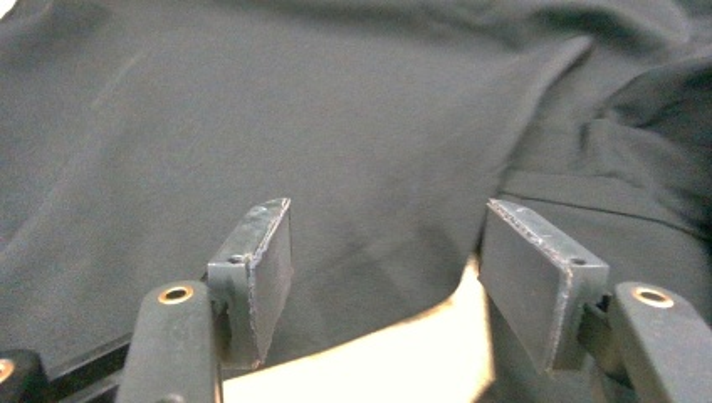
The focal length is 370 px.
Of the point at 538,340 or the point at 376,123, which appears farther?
the point at 376,123

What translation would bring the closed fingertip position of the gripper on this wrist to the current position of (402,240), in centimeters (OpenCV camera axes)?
(1.0, 0.7, 3.3)

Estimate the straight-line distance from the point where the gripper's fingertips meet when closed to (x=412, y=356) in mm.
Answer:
49

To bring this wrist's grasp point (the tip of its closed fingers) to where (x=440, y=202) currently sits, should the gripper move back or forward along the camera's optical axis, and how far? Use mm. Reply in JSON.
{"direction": "forward", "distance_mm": 40}

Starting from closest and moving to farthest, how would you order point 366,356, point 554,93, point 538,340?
point 538,340, point 366,356, point 554,93

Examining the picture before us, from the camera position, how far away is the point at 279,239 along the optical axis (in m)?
0.09

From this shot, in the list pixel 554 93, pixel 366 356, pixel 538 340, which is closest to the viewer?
pixel 538 340

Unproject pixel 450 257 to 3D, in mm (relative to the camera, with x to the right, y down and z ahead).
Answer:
(36, 21, 137)

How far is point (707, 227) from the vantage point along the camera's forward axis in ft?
0.46

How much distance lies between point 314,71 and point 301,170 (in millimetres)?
64

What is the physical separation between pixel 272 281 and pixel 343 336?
0.197 feet

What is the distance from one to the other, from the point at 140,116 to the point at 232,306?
0.500 ft

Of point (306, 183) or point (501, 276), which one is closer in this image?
point (501, 276)

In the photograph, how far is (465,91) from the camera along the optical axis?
0.18 m

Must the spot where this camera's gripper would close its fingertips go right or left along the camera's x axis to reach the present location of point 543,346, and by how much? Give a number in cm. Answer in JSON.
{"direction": "right", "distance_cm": 2.8}

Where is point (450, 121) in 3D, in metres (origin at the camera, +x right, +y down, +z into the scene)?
(0.045, -0.038, 0.171)

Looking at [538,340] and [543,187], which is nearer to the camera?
[538,340]

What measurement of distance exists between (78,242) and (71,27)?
0.14 meters

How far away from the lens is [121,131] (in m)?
0.17

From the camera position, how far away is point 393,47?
20.0 cm

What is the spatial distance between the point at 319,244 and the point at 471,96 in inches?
4.05

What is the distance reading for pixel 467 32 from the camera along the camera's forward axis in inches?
7.71

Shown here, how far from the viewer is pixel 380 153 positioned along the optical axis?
167mm

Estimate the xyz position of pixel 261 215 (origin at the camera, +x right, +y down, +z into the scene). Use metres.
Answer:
(-0.023, 0.003, 0.090)

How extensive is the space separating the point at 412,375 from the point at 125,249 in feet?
0.40

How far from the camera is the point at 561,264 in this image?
69 mm

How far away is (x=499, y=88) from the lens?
0.580 ft
